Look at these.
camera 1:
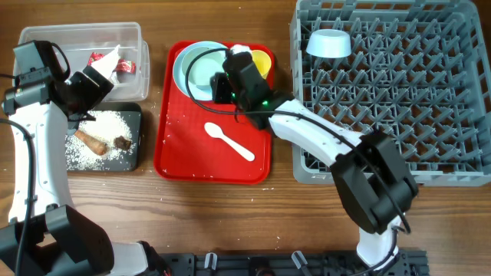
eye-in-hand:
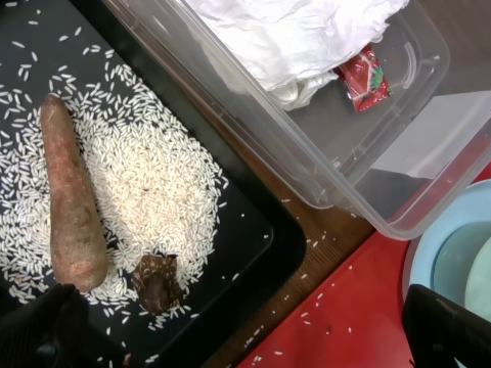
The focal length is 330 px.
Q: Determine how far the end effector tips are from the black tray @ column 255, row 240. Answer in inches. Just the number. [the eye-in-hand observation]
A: 6.8
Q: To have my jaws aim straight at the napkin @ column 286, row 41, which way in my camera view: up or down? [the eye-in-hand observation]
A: up
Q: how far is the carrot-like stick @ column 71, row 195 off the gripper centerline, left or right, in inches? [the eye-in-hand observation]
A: 4.3 to the left
